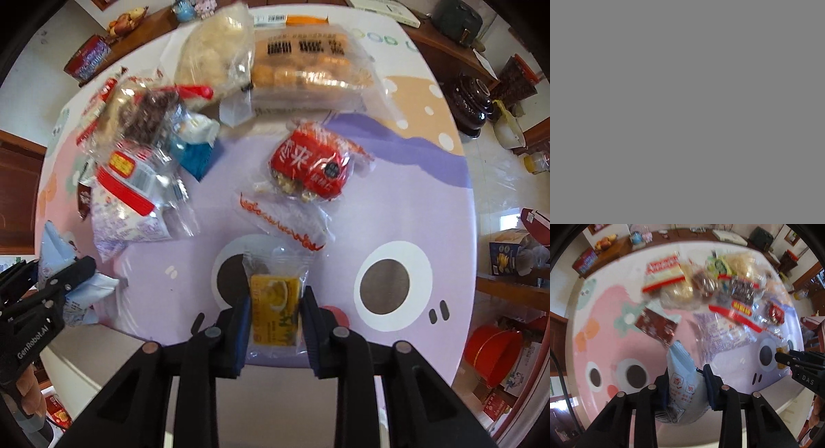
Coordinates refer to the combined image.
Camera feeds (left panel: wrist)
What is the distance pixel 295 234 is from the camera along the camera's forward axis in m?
0.142

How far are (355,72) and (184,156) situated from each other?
0.134 meters

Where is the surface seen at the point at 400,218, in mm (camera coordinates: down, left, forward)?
(-14, -90, 133)

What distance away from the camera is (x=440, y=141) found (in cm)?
12.8

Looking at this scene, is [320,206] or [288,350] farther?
[320,206]

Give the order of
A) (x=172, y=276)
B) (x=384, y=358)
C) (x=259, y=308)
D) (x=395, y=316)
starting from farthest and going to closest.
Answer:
(x=172, y=276) > (x=395, y=316) > (x=259, y=308) > (x=384, y=358)

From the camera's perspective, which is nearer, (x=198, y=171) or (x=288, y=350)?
(x=288, y=350)

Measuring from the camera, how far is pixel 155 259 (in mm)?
155

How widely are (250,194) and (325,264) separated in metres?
0.072

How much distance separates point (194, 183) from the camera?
15.2 centimetres

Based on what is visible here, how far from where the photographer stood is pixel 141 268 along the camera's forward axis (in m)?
0.157

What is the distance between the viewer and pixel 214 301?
148mm

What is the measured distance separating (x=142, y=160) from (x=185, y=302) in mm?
110

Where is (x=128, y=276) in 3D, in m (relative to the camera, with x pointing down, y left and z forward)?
(0.037, 0.138, 0.159)

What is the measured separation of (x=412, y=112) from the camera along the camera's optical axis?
0.132 m

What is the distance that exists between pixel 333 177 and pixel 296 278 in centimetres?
6.1

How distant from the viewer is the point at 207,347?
0.220 feet
